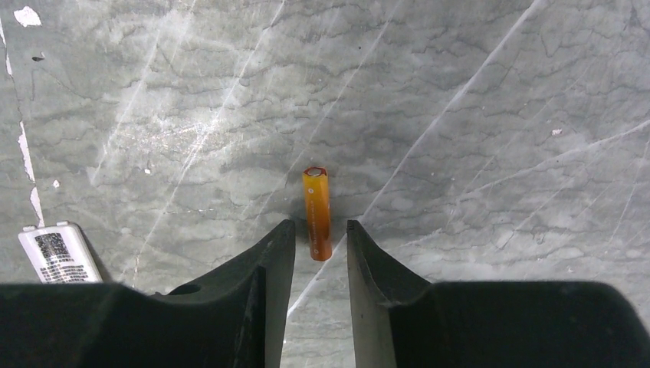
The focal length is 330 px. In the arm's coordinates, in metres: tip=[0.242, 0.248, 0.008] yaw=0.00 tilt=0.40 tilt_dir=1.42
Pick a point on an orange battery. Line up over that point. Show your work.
Orange battery: pixel (314, 175)
Where the gripper would land: (318, 224)
Offset right in the picture ≈ 0.000 m
Offset up in the picture ≈ 0.024 m
Picture right, in the arm's axes = (cos(yaw), sin(yaw)) = (cos(0.00), sin(0.00)) = (1.000, 0.000)
Picture up, in the arm's axes = (-sin(yaw), cos(yaw)) = (0.000, 1.000)
Move = offset right · picture right + offset up · picture up = 0.000 · (1.000, 0.000) + 0.024 · (0.000, 1.000) = (0.000, 0.024) m
Goal = tip + move = (0.242, 0.248) + (0.000, 0.024) = (0.242, 0.272) m
Distance to move = √(0.000² + 0.024²) = 0.024 m
Already lined up (within 0.02 m)? 0.024 ≥ 0.02, so no
